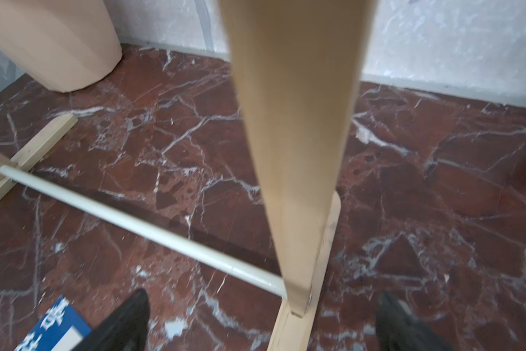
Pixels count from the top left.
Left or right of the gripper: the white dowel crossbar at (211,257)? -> left
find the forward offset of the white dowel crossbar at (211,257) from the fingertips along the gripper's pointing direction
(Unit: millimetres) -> 109
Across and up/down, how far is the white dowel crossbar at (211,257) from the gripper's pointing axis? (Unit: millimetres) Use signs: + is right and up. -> (-49, -95)
